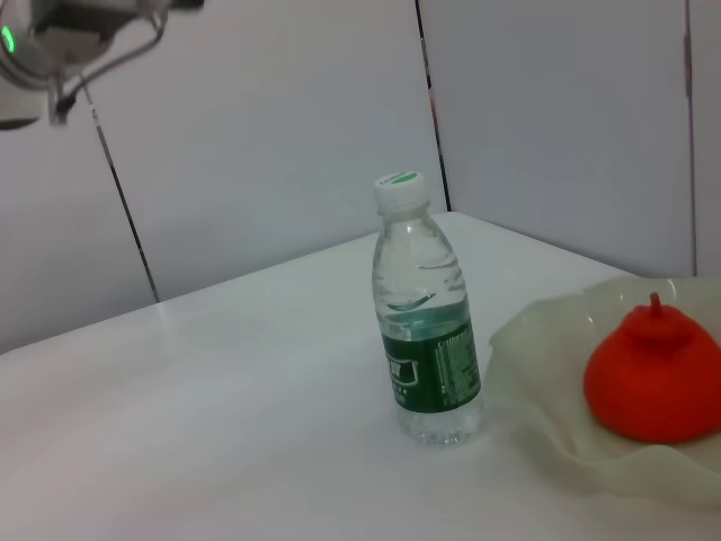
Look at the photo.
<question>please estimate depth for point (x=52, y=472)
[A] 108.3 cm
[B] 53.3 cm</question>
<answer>[B] 53.3 cm</answer>
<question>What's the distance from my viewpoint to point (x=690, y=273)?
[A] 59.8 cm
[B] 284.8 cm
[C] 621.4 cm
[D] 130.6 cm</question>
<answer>[A] 59.8 cm</answer>
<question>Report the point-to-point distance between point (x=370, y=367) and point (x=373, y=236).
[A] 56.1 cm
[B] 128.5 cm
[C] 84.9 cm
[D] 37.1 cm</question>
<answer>[D] 37.1 cm</answer>
